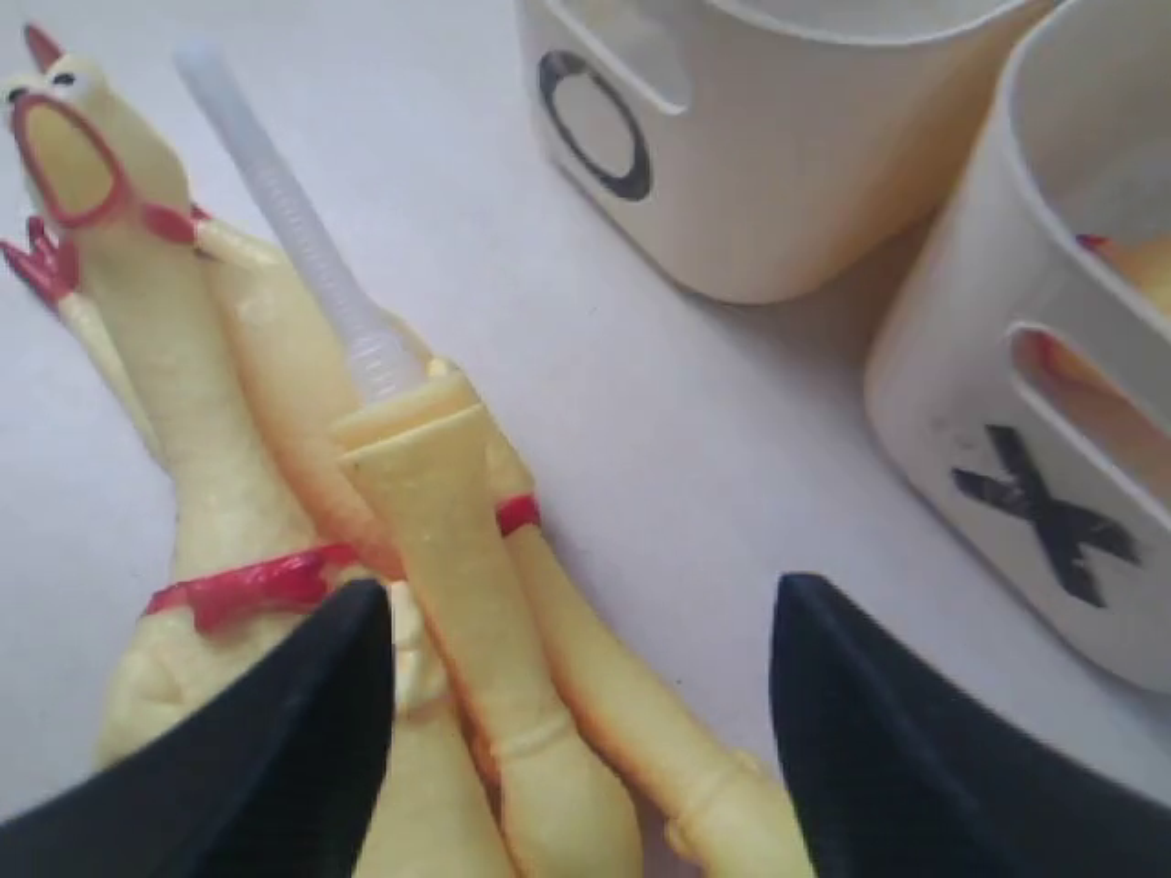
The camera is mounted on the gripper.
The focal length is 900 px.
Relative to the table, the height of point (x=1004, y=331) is 106 mm.
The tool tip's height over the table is 172 mm.
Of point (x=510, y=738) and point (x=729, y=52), point (x=729, y=52) is higher.
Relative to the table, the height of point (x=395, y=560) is 71 mm.
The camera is 294 mm above the table.
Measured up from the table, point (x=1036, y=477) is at 71 mm.
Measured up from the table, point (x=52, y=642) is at 0 mm.
